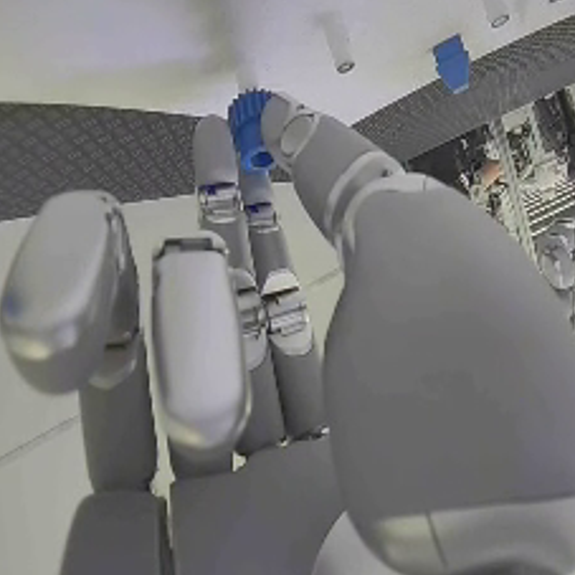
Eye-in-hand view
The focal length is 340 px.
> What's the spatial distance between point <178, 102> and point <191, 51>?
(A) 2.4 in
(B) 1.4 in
B
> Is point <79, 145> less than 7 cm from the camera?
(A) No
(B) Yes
A
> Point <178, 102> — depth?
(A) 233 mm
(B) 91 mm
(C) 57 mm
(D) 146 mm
D
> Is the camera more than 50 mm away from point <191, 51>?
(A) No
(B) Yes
B
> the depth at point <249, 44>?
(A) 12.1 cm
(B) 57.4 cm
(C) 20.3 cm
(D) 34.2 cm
A
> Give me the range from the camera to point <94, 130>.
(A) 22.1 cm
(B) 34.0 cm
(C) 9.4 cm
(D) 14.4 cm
D
